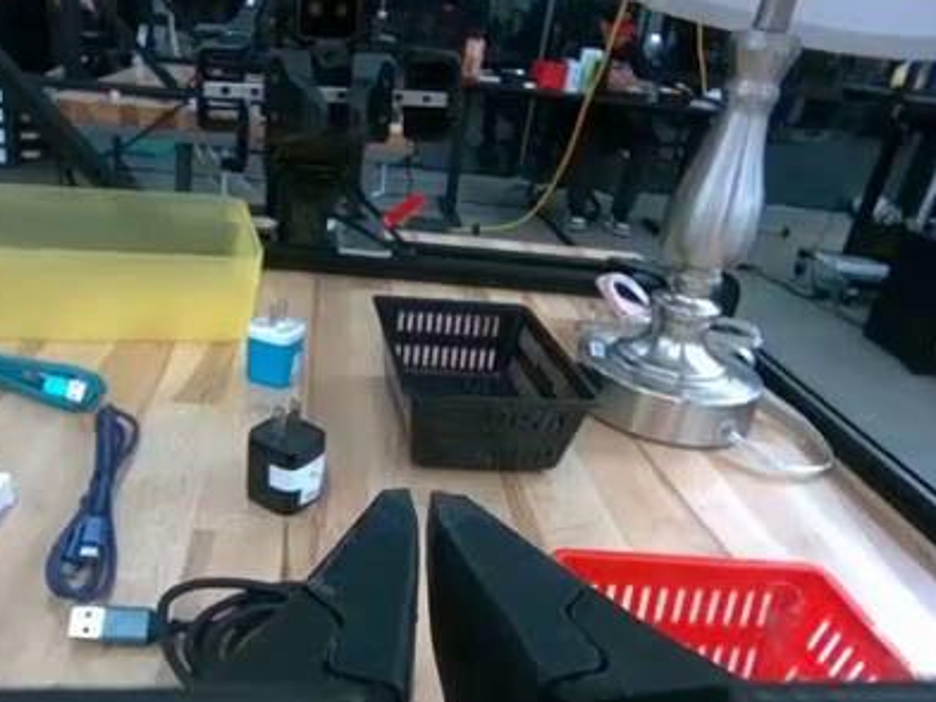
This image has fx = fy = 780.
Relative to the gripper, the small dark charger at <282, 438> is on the left.
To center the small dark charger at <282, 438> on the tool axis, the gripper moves 0.050 metres left and 0.098 metres down.
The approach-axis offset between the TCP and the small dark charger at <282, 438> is 0.258 metres.
